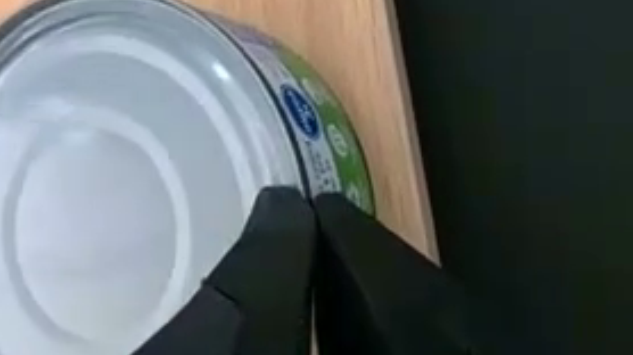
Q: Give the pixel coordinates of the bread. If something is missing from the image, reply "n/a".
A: n/a
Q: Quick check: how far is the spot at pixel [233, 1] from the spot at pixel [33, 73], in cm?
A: 4.8 cm
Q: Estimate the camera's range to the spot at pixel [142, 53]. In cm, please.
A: 12.0 cm
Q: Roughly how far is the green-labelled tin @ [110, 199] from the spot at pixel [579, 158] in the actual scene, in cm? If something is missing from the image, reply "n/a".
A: 10.9 cm
